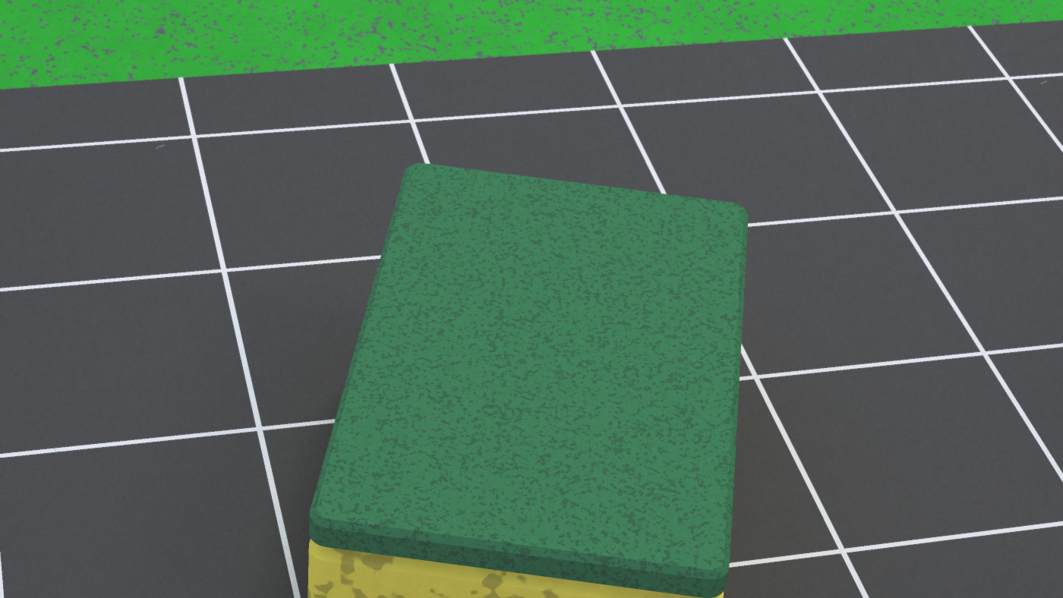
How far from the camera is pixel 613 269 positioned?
0.382 metres

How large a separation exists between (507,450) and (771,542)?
67mm

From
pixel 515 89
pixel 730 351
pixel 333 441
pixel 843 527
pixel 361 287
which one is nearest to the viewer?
pixel 333 441

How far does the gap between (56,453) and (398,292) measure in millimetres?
71

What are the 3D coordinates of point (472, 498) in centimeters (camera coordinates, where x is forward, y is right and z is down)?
(33.3, -0.9, 3.1)

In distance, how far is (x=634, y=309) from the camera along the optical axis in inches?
14.68

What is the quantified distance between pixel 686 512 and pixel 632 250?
6.7 centimetres

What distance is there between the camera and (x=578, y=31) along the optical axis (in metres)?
1.842

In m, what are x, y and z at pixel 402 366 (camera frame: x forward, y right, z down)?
(0.356, -0.021, 0.011)

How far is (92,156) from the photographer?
46.4 centimetres

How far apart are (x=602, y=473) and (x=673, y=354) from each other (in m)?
0.033

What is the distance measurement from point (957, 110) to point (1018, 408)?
10.6 centimetres

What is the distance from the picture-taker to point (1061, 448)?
41.3 cm

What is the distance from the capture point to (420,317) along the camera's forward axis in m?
0.367

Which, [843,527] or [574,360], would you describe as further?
[843,527]

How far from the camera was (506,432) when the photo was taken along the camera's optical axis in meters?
0.345

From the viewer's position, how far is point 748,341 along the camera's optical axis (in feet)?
1.416

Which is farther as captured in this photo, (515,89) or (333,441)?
(515,89)

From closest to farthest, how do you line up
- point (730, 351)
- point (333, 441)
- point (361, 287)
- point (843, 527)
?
point (333, 441), point (730, 351), point (843, 527), point (361, 287)

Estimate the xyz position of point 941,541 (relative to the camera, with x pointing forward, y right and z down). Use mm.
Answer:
(390, 74, 44)

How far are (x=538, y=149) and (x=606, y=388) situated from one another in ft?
0.436

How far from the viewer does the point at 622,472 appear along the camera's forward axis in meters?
0.340
